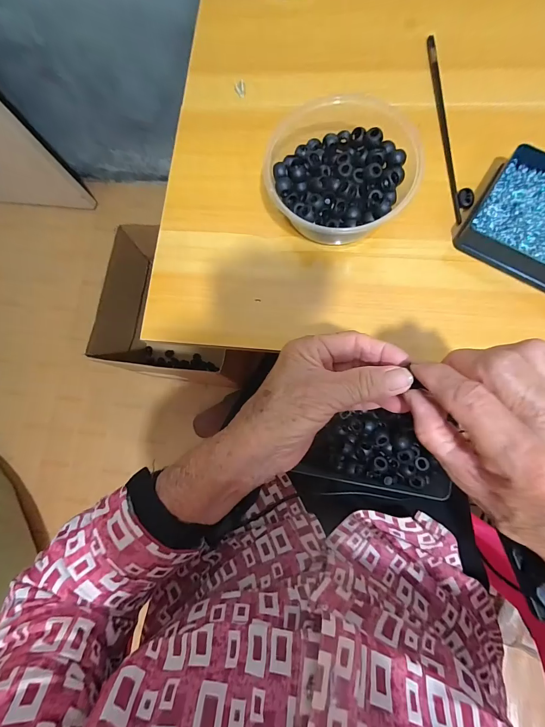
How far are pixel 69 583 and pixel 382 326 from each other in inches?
13.05

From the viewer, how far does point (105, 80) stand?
0.732 meters

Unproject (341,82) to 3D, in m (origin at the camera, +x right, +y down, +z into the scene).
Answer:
(0.083, -0.337, 0.390)

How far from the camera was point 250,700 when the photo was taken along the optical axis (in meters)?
0.186

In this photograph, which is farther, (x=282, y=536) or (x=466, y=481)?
(x=282, y=536)

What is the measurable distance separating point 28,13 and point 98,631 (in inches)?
38.83

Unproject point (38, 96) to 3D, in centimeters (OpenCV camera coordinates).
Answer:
(-56.5, -64.5, 78.1)

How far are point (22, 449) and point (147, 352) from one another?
0.414 meters

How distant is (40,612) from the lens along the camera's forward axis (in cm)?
21.9

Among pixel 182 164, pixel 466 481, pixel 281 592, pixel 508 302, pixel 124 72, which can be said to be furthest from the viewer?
pixel 124 72

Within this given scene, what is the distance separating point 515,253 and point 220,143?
0.338m

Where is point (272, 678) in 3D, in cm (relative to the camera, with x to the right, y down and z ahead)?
(0.0, 19.0, 19.6)

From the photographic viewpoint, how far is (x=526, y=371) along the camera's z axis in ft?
0.526

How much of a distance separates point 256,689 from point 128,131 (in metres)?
1.108

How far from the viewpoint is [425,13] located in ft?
1.268

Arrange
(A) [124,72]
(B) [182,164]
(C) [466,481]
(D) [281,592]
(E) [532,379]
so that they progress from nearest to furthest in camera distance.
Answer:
(E) [532,379] → (C) [466,481] → (D) [281,592] → (B) [182,164] → (A) [124,72]

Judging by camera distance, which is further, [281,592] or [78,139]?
[78,139]

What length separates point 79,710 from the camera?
0.603 feet

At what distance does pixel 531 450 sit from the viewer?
15.0 centimetres

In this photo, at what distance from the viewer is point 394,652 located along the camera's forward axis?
0.682 feet

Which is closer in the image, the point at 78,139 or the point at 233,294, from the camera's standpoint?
the point at 233,294

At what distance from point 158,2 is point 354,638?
0.953m

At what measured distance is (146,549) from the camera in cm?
22.8
